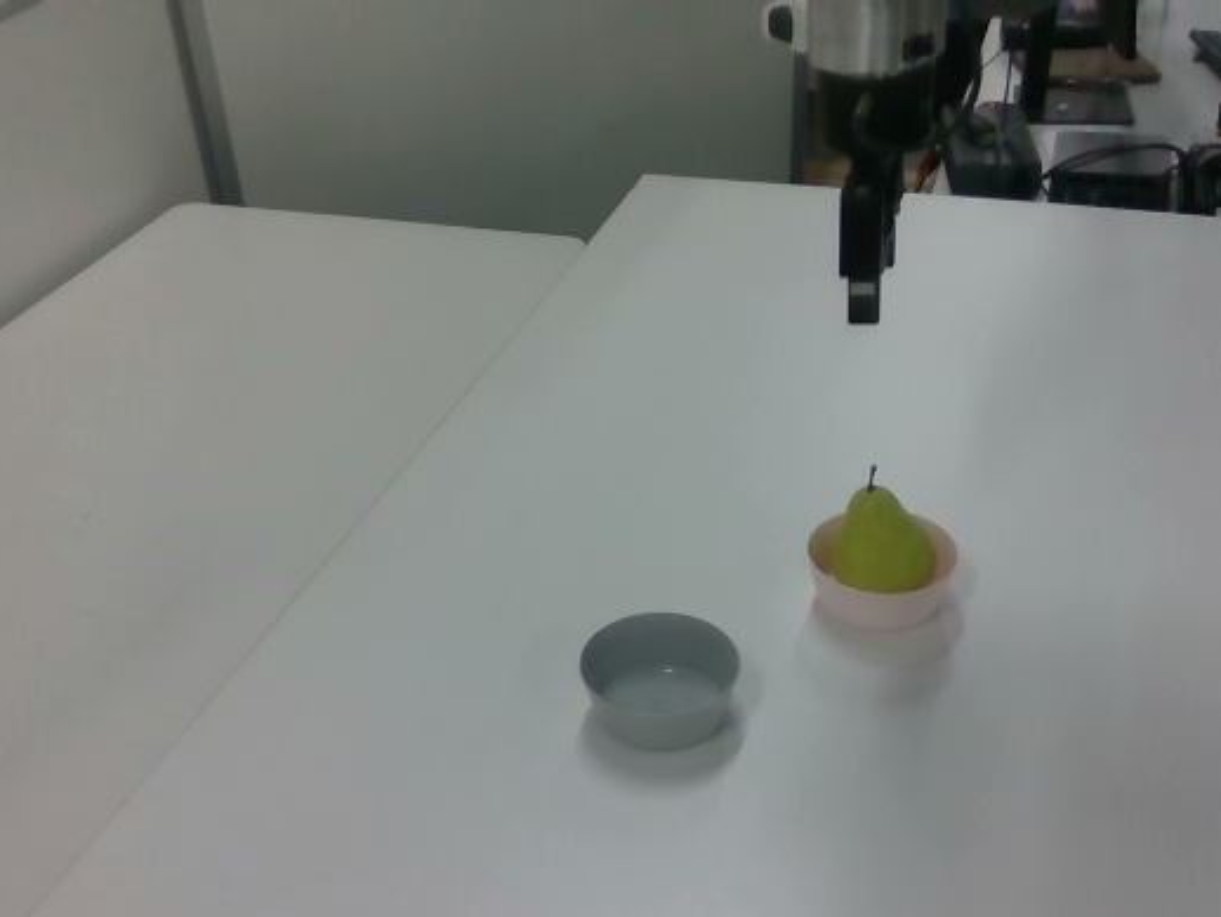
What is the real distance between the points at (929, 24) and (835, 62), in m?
0.060
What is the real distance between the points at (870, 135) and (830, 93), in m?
0.038
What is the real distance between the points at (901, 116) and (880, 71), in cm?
3.2
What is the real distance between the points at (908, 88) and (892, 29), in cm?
4.4
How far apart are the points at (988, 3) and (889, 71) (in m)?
0.123
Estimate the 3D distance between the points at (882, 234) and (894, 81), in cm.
9.7
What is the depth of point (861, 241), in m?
0.938
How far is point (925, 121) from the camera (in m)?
0.938
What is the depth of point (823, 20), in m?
0.901
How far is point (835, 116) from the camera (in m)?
0.937
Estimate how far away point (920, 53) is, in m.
0.893
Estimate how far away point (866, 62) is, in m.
0.898
